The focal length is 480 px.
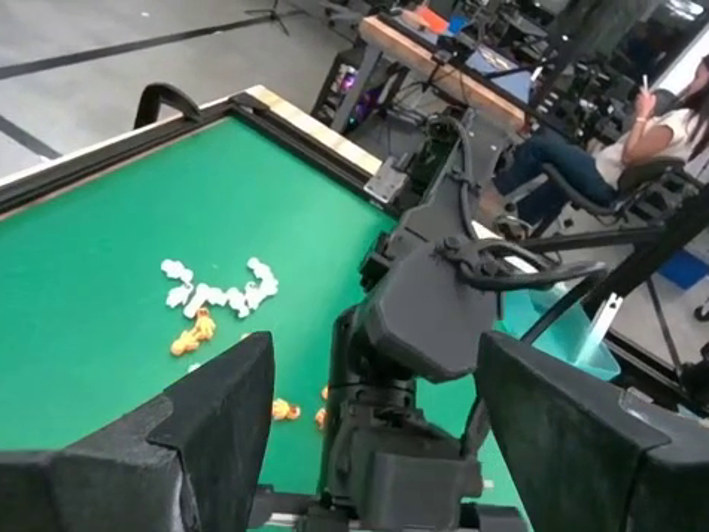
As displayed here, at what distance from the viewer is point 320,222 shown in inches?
29.25

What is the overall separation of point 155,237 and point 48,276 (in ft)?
0.426

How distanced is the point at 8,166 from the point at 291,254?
4.923 feet

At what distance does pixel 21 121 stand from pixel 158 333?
1.816 m

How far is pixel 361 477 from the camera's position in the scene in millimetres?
244

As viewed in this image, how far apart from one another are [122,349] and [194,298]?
0.100 metres

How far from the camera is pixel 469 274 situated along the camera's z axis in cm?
25.0

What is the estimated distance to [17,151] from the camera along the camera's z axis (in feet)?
5.498

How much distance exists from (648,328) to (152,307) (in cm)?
319.2

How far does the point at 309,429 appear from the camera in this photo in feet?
1.545

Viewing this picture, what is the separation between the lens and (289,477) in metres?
0.428

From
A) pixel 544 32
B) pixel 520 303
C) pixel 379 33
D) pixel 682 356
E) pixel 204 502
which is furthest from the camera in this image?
pixel 682 356

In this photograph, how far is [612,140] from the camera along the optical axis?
7.762 feet

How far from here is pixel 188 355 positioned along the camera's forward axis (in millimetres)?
471

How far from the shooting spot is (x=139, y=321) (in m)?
0.475

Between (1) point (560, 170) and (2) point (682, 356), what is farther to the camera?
(2) point (682, 356)

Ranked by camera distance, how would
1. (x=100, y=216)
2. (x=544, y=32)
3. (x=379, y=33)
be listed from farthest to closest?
1. (x=544, y=32)
2. (x=379, y=33)
3. (x=100, y=216)

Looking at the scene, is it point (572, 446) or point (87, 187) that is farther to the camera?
point (87, 187)

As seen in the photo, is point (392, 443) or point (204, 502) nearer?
point (204, 502)

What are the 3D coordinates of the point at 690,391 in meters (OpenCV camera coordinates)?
(0.506, 0.189, 0.744)

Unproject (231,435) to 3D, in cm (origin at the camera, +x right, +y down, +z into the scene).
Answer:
(-1.9, 2.6, 7.3)

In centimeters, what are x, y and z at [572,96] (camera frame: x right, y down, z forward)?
(106.1, -82.8, 240.5)

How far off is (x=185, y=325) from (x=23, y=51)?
234.3cm
